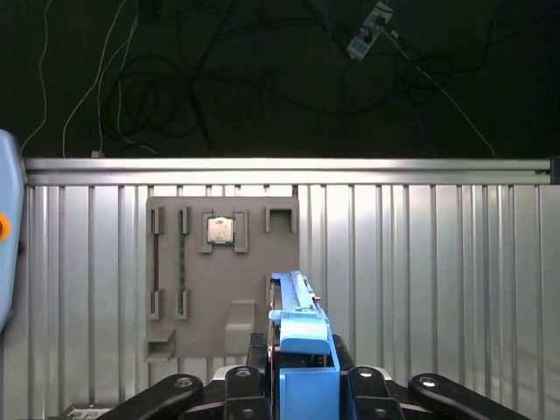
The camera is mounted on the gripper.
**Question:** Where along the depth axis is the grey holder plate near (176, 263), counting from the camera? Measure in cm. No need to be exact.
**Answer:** 46 centimetres.

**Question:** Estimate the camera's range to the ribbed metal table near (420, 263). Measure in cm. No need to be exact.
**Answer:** 49 centimetres.

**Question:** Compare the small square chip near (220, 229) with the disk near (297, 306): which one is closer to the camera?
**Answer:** The disk.

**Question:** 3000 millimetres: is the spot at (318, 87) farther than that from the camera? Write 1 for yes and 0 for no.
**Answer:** 0

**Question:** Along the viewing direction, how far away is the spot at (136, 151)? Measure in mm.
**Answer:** 1285 millimetres.

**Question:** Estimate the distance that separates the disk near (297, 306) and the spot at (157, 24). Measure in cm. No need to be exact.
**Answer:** 144 centimetres.

